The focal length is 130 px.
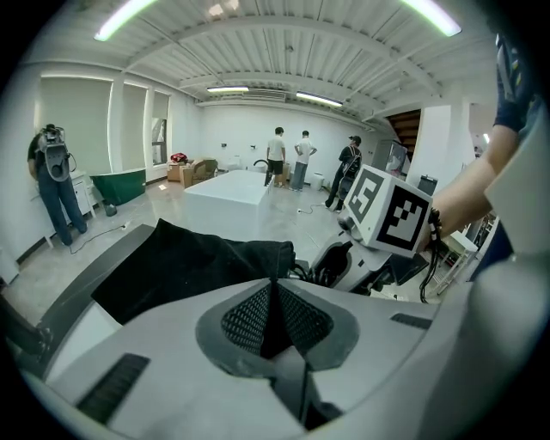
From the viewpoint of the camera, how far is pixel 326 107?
3410 mm

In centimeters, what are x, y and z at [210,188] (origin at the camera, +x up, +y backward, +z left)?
(29.0, -122.8, 63.2)

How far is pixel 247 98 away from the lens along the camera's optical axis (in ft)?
10.570

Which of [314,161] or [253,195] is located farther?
[314,161]

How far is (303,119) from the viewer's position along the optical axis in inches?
148.96

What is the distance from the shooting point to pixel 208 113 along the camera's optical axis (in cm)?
379.9

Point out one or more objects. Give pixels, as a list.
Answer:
- bag [198,266]

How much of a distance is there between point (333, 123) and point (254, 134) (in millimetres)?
2836

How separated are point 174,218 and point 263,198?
140.6 cm

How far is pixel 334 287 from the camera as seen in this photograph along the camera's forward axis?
142 mm

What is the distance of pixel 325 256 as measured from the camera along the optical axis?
194 millimetres

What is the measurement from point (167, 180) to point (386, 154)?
608.5 centimetres

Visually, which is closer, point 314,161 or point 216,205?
point 216,205

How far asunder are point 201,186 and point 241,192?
44.1 centimetres

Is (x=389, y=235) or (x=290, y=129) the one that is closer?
(x=389, y=235)

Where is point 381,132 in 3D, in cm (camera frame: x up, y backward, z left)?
(325.2, -360.7, -413.7)

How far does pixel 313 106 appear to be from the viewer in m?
3.479

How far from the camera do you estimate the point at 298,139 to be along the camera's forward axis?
13.546 feet
